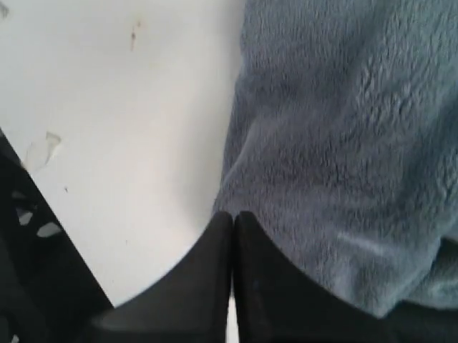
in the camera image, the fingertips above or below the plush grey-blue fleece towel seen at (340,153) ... below
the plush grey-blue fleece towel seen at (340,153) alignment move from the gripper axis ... right by 0.04 metres, then up by 0.03 metres
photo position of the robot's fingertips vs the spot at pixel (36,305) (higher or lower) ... higher
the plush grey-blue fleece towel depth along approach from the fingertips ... 0.03 metres
